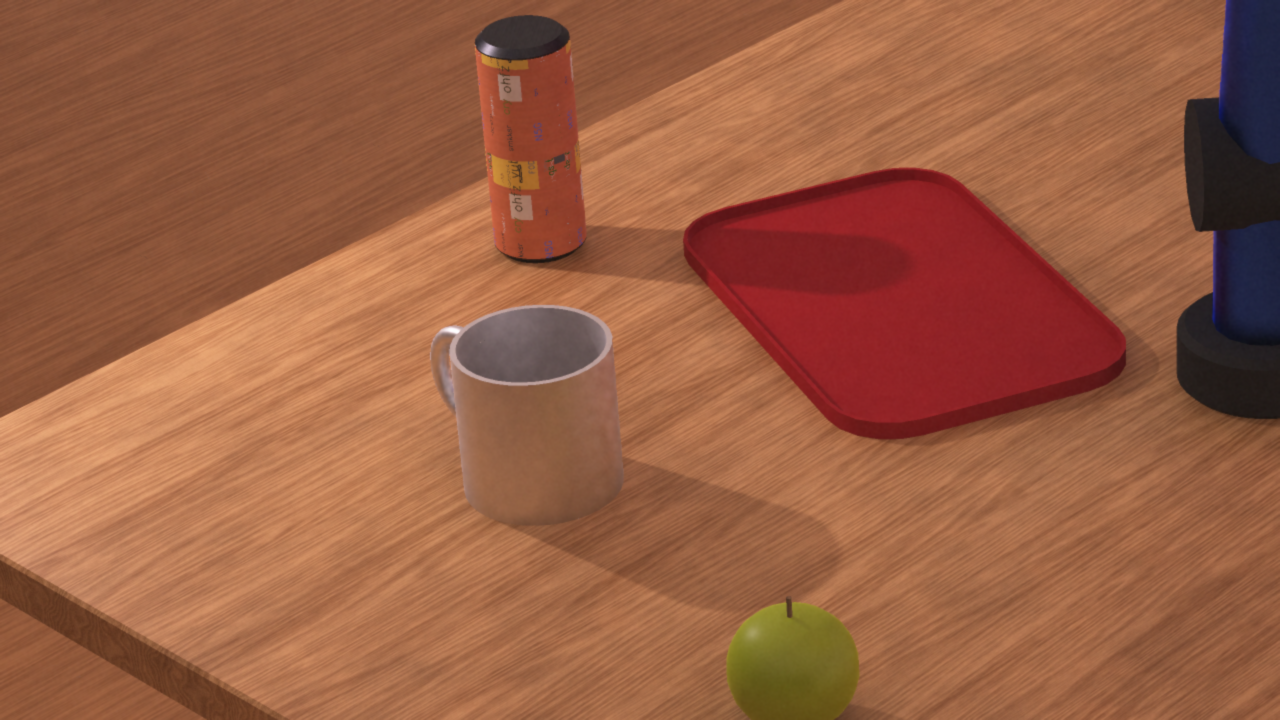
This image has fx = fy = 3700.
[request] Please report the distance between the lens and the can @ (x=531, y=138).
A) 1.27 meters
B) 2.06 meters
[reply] B)
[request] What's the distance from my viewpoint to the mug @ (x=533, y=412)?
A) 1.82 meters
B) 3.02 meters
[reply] A)
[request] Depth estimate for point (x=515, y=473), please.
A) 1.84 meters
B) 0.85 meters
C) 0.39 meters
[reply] A)
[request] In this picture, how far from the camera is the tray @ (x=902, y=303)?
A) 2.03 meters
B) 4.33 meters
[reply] A)
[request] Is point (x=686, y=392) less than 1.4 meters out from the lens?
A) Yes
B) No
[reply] B)
